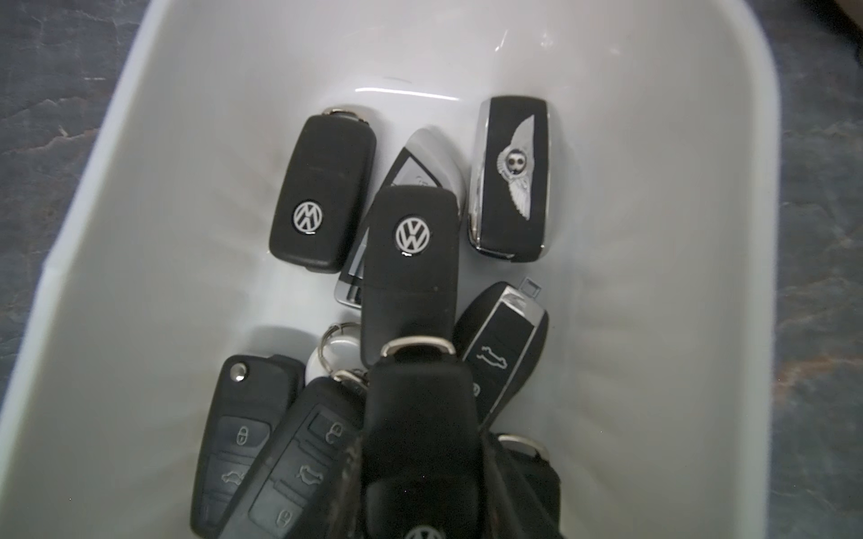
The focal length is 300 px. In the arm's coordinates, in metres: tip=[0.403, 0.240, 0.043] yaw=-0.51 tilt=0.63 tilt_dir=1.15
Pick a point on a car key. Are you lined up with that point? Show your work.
Car key: pixel (421, 434)
Spot straight below the gripper: (424, 440)
Error right in the picture ≈ 0.001 m
Error up in the picture ≈ 0.007 m
Picture right, in the arm's axes = (cos(yaw), sin(yaw)) = (cos(-0.51), sin(-0.51)) = (0.873, -0.488)
Picture up, in the arm's axes = (-sin(yaw), cos(yaw)) = (0.488, 0.873)
Move = error right × picture right + error up × picture up = 0.001 × (0.873, -0.488) + 0.007 × (0.488, 0.873) = (0.004, 0.006) m
New position = tip + move = (0.403, 0.240) + (0.004, 0.006) = (0.407, 0.246) m
Length of the move = √(0.004² + 0.006²) = 0.007 m
Lined up (within 0.02 m)? 0.007 < 0.02, so yes
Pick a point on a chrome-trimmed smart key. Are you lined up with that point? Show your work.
Chrome-trimmed smart key: pixel (502, 344)
Spot straight below the gripper: (424, 440)
Error right in the picture ≈ 0.027 m
Error up in the picture ≈ 0.027 m
Picture right, in the arm's axes = (cos(yaw), sin(yaw)) = (cos(-0.51), sin(-0.51)) = (0.873, -0.488)
Picture up, in the arm's axes = (-sin(yaw), cos(yaw)) = (0.488, 0.873)
Move = error right × picture right + error up × picture up = 0.027 × (0.873, -0.488) + 0.027 × (0.488, 0.873) = (0.037, 0.010) m
New position = tip + move = (0.403, 0.240) + (0.037, 0.010) = (0.440, 0.250) m
Length of the move = √(0.037² + 0.010²) = 0.038 m
Lined up (within 0.02 m)? 0.038 ≥ 0.02, so no
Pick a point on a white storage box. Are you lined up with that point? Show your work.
White storage box: pixel (187, 140)
Spot straight below the gripper: (424, 440)
Error right in the picture ≈ -0.071 m
Error up in the picture ≈ 0.084 m
Picture right, in the arm's axes = (cos(yaw), sin(yaw)) = (cos(-0.51), sin(-0.51)) = (0.873, -0.488)
Picture up, in the arm's axes = (-sin(yaw), cos(yaw)) = (0.488, 0.873)
Move = error right × picture right + error up × picture up = -0.071 × (0.873, -0.488) + 0.084 × (0.488, 0.873) = (-0.021, 0.108) m
New position = tip + move = (0.403, 0.240) + (-0.021, 0.108) = (0.382, 0.348) m
Length of the move = √((-0.021)² + 0.108²) = 0.110 m
Lined up (within 0.02 m)? 0.110 ≥ 0.02, so no
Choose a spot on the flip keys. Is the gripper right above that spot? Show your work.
Flip keys: pixel (243, 434)
Spot straight below the gripper: (424, 440)
Error right in the picture ≈ -0.067 m
Error up in the picture ≈ -0.004 m
Picture right, in the arm's axes = (cos(yaw), sin(yaw)) = (cos(-0.51), sin(-0.51)) = (0.873, -0.488)
Picture up, in the arm's axes = (-sin(yaw), cos(yaw)) = (0.488, 0.873)
Move = error right × picture right + error up × picture up = -0.067 × (0.873, -0.488) + (-0.004) × (0.488, 0.873) = (-0.060, 0.029) m
New position = tip + move = (0.403, 0.240) + (-0.060, 0.029) = (0.343, 0.269) m
Length of the move = √((-0.060)² + 0.029²) = 0.067 m
Lined up (within 0.02 m)? 0.067 ≥ 0.02, so no
